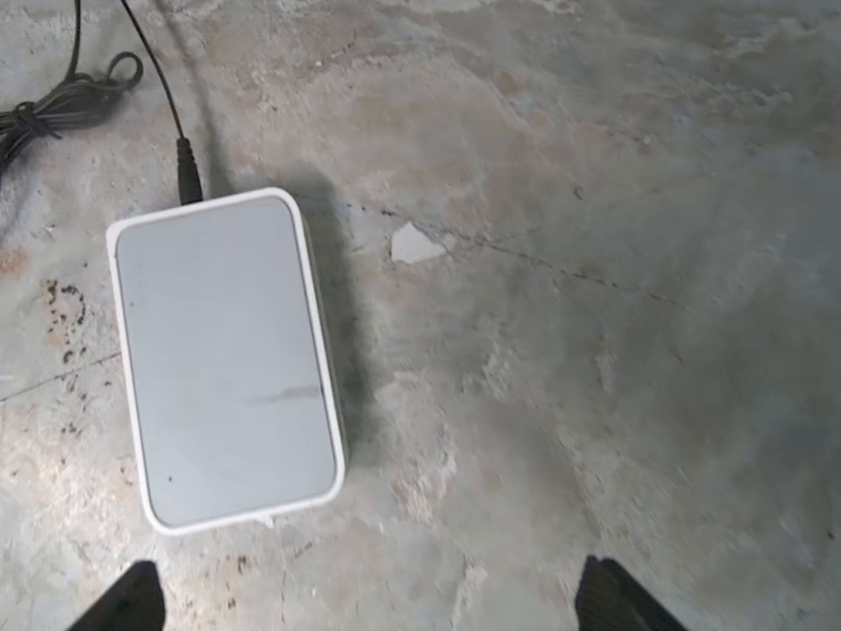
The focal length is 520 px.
1. Say how far the tool tip is from the white router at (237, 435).
3.7 inches.
